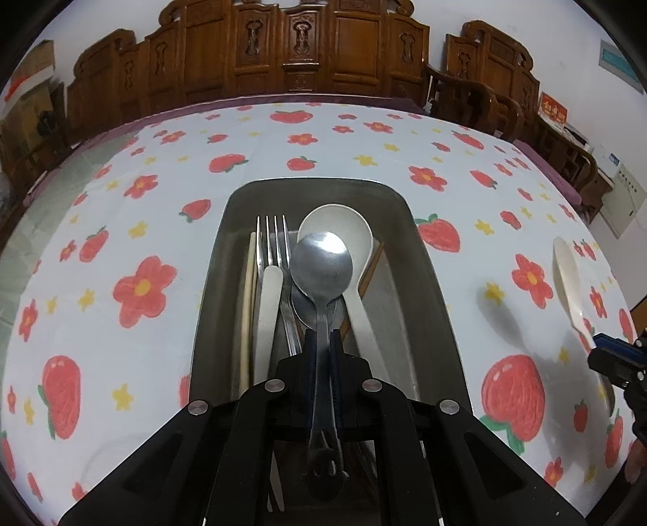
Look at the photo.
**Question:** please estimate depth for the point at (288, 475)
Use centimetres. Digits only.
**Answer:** 10.7

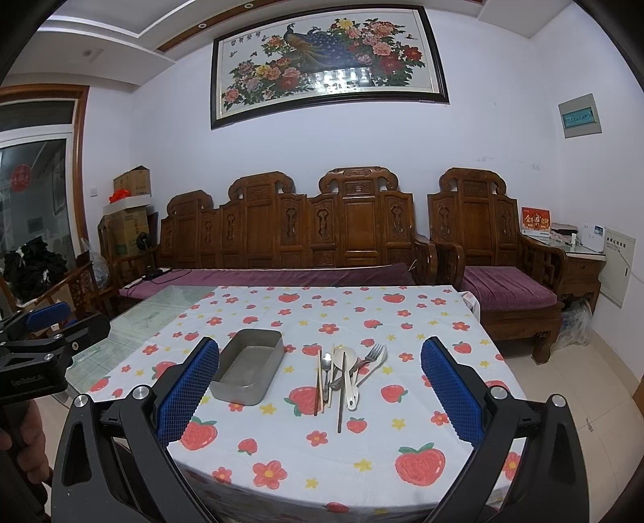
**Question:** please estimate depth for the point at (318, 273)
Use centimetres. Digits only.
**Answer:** 151.0

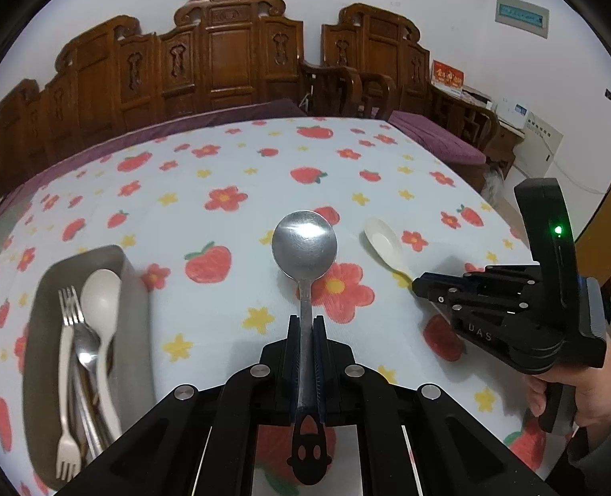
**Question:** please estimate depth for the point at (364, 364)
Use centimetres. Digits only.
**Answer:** 17.4

